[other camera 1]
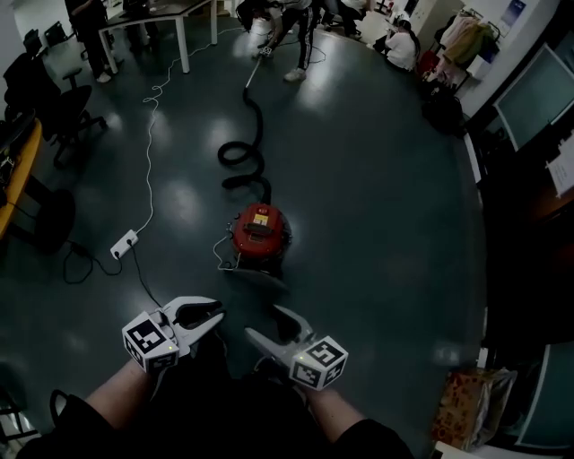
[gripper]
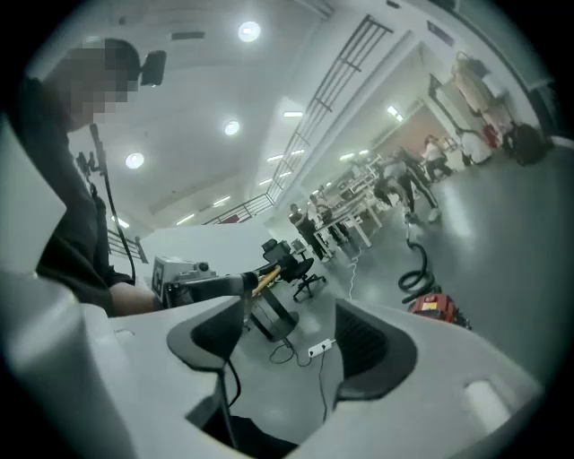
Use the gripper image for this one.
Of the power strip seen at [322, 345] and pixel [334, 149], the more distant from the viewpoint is pixel [334, 149].
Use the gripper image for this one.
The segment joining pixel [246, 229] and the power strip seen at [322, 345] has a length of 409 cm.
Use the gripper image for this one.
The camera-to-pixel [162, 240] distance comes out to 300 cm.
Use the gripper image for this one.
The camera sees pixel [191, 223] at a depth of 679 cm.
